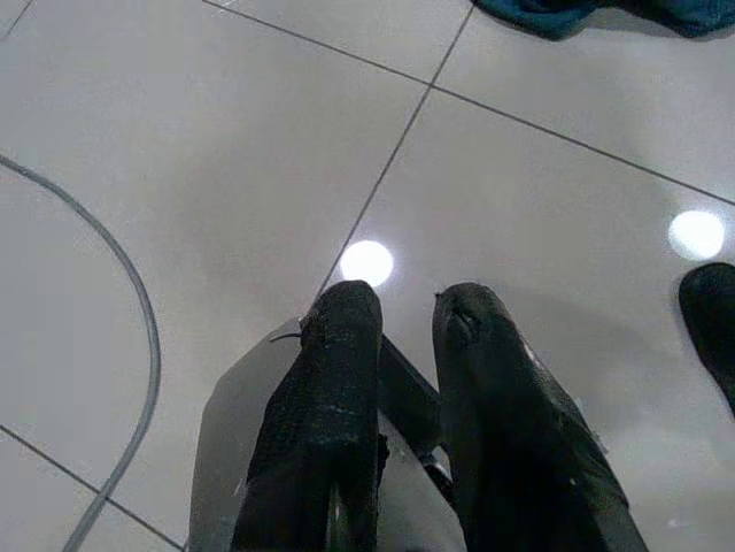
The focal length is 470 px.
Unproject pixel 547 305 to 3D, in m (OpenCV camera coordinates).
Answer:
(0.201, 0.033, 0.538)

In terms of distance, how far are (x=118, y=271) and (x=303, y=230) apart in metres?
0.238

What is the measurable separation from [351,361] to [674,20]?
2.264ft

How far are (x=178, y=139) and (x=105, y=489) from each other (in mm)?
431

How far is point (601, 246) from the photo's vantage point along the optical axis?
1.787ft

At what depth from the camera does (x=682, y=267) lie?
53.3 centimetres

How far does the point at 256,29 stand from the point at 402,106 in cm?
23.0

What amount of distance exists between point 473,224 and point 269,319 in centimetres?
26.6

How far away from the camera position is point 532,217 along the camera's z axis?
0.554 m

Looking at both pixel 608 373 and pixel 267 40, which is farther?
pixel 267 40

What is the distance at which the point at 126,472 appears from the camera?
21.09 inches

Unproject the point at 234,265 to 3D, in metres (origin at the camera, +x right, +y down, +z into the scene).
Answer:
(-0.166, -0.014, 0.568)

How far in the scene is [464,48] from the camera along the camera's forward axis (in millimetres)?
595

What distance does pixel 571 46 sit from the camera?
0.582 metres

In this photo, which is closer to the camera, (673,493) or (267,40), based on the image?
(673,493)

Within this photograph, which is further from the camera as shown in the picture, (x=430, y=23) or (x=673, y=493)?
(x=430, y=23)

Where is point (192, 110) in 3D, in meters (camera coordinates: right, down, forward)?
(-0.237, -0.217, 0.615)

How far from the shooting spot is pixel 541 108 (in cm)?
57.4

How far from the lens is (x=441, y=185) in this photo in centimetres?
56.9

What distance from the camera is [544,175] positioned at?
560mm

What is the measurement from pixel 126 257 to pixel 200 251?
0.096 meters
